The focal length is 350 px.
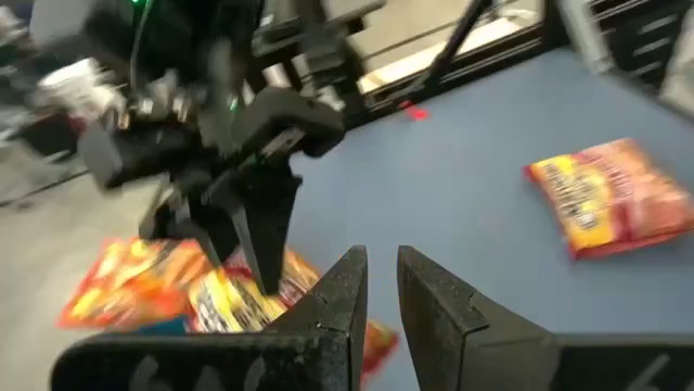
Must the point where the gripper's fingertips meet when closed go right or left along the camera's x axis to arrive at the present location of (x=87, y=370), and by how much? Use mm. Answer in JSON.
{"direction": "left", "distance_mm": 37}

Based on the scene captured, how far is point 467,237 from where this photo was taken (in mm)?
405

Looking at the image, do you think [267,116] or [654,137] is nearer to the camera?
[267,116]

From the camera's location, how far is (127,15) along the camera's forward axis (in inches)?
7.71

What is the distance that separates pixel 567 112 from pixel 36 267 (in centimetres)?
294.9

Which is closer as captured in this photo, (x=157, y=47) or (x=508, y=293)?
(x=157, y=47)

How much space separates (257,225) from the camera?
21.8cm

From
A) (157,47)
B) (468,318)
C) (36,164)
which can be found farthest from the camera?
(36,164)

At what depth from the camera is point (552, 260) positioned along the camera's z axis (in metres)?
0.355

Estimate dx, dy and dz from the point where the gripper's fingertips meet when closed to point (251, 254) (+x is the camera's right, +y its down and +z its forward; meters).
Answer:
(-0.070, 0.015, 0.102)

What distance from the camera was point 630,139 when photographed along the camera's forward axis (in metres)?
0.422

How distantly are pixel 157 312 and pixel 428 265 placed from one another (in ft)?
1.284

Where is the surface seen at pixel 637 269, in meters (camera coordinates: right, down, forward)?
(0.266, 0.066, 0.322)

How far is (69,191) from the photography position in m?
2.820

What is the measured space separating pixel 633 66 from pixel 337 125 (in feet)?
2.325

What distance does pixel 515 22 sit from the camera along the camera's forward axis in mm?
675

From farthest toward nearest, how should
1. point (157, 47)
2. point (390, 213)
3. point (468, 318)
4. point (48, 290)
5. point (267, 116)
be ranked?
point (48, 290) > point (390, 213) > point (157, 47) > point (267, 116) > point (468, 318)

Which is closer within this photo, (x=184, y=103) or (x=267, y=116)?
(x=267, y=116)

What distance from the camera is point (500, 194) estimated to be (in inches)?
16.94

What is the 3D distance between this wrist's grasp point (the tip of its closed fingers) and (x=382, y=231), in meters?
0.345

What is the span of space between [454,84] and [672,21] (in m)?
0.381

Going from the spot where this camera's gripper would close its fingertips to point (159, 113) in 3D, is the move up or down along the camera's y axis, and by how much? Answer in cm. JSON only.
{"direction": "up", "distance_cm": 6.8}

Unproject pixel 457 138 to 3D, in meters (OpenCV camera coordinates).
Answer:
(0.160, -0.090, 0.525)

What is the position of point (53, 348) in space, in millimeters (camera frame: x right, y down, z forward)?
(-1453, 730, 1706)

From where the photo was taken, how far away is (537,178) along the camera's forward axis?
0.402 m

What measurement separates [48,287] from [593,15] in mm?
2765

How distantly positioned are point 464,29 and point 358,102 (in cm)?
20.5
